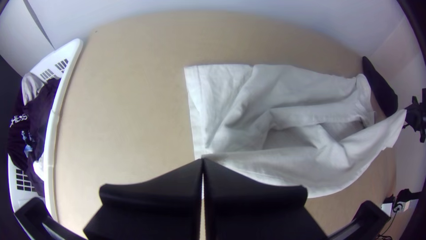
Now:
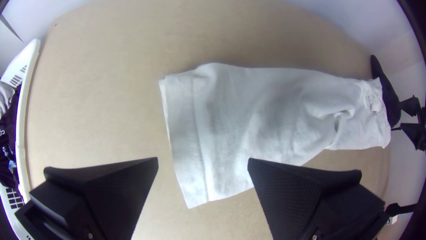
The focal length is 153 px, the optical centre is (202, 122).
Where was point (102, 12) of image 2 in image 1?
[138, 26]
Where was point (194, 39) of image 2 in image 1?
[206, 46]
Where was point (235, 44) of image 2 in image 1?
[234, 49]
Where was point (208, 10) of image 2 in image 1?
[215, 28]
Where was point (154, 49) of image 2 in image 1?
[180, 51]
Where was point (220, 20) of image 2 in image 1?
[223, 35]
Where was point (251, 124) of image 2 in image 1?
[244, 88]
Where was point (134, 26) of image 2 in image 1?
[165, 37]
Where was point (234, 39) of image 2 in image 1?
[233, 46]
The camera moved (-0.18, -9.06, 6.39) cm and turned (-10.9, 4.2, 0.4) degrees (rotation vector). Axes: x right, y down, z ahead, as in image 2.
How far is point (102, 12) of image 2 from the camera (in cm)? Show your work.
In image 1: (138, 26)
Lens distortion: too large to triangulate
Depth ≈ 16.8 cm
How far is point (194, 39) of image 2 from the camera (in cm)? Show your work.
In image 1: (206, 46)
Lens distortion: too large to triangulate
Depth ≈ 17.7 cm
